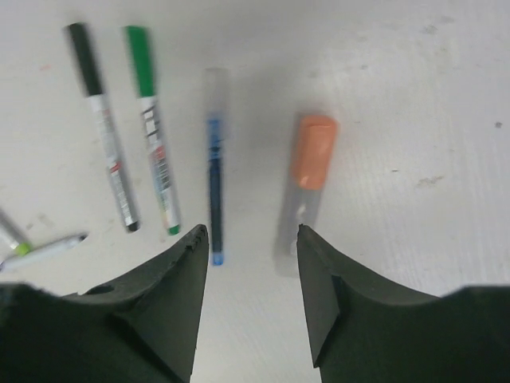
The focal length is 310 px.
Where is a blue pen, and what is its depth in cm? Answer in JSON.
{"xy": [217, 77], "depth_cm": 19.5}
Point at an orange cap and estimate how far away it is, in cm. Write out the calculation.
Position in the image: (317, 129)
Endpoints: (306, 188), (320, 116)
Size in pixels = sqrt((320 - 306)^2 + (188 - 116)^2) = 73 px
Physical size: about 4.6 cm
Distance from the camera = focal length * physical size / size in pixels = 310 * 4.6 / 73 = 19.5 cm
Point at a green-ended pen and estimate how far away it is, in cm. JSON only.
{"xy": [137, 33], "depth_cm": 18.1}
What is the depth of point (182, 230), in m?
0.24
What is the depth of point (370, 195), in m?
0.21
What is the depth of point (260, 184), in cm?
21.9
